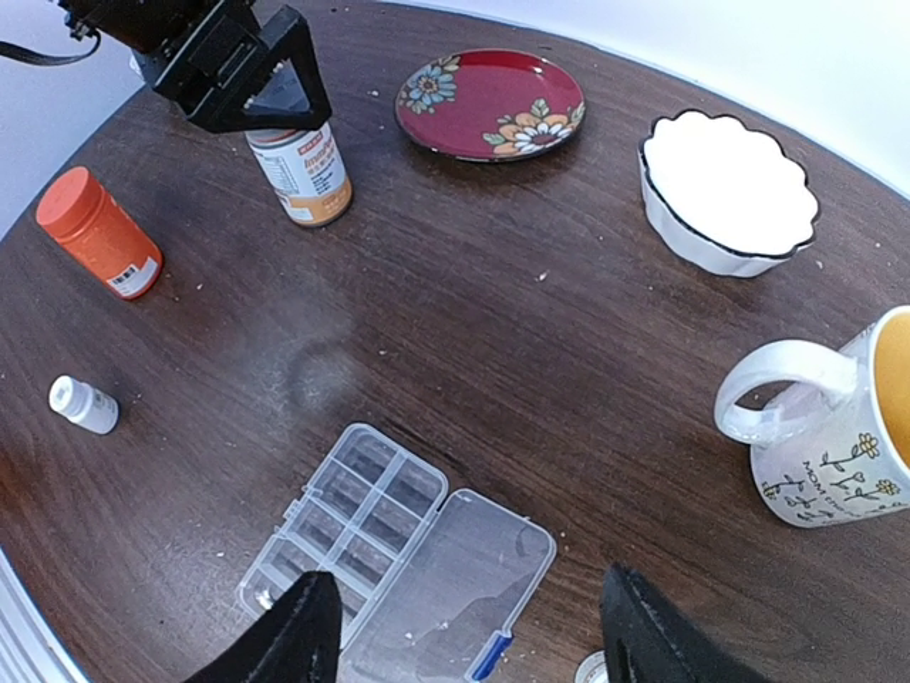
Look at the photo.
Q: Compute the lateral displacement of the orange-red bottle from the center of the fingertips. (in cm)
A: 25.7 cm to the left
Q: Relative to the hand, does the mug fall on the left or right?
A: right
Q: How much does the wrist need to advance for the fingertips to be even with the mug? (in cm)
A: 7.2 cm
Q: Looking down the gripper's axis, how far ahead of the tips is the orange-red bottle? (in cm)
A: 19.4 cm
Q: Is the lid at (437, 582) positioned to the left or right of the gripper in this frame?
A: left
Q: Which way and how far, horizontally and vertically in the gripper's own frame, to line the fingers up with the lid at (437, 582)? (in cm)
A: 1.5 cm to the left, 12.6 cm down
